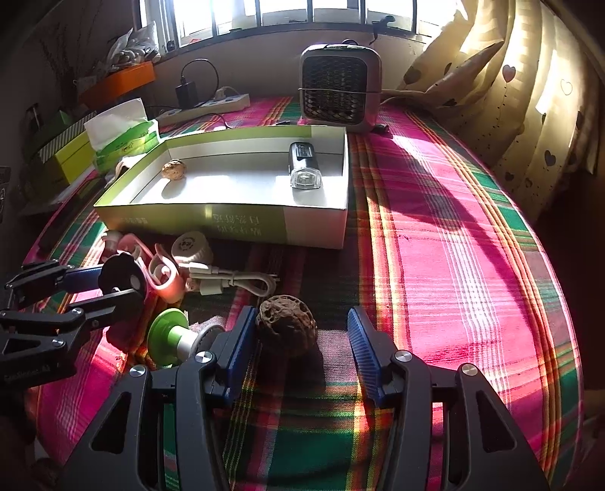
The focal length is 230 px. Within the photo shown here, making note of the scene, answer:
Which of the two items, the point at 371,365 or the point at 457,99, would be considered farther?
the point at 457,99

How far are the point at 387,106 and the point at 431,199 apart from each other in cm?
38.4

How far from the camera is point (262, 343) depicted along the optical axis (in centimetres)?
10.5

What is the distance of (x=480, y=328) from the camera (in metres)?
0.110

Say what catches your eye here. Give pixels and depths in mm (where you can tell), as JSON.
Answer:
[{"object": "black charger", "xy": [187, 93], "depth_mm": 407}, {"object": "white power strip", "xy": [212, 106], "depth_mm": 417}, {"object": "plaid cloth", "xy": [435, 264], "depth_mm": 145}, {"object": "coiled white cable", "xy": [236, 281]}, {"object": "dark wrinkled walnut", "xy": [286, 323], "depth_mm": 100}]

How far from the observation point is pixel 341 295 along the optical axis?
0.136 meters

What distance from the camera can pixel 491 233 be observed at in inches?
6.39

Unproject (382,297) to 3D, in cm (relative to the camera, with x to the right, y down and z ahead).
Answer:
(5.0, 2.7, 13.3)

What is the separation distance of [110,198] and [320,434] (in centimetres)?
27.3

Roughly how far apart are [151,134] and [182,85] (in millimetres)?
220

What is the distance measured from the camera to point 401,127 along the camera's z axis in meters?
0.332

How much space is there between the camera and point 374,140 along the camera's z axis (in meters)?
0.279

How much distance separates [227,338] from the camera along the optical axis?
3.52 inches

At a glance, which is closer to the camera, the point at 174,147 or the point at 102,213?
the point at 102,213

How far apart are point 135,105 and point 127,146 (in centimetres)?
9.4

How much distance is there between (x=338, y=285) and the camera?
0.462 ft

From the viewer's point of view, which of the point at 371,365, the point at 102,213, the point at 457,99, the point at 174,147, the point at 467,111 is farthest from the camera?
the point at 467,111

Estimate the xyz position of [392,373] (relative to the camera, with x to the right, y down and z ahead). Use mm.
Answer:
(33, 43, 71)
